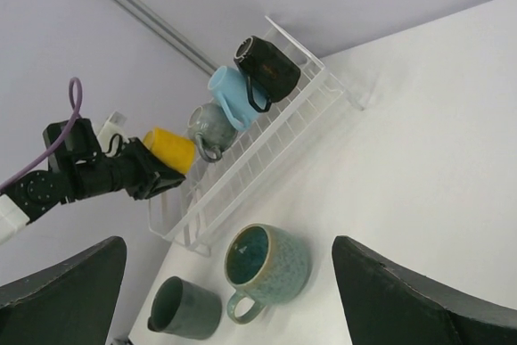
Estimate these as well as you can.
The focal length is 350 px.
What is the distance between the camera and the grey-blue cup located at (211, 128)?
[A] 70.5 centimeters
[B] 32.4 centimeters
A
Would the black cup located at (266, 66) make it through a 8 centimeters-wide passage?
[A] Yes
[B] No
B
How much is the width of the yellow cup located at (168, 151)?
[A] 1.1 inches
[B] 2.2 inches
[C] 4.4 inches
B
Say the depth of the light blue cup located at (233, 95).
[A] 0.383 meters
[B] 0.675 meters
B
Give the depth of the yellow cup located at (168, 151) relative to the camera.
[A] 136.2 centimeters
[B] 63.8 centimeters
B
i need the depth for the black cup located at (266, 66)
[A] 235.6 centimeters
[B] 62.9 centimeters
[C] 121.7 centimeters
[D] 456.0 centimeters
B
